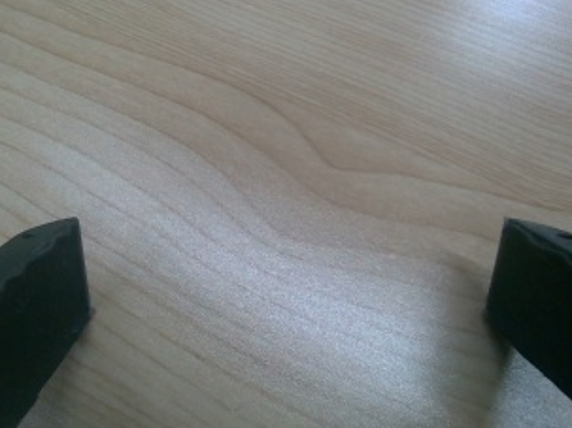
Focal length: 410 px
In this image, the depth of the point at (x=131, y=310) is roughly 9 centimetres.
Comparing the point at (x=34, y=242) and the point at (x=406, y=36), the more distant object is the point at (x=406, y=36).
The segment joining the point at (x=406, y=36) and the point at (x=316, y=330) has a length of 10 centimetres.
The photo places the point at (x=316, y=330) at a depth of 10 centimetres.
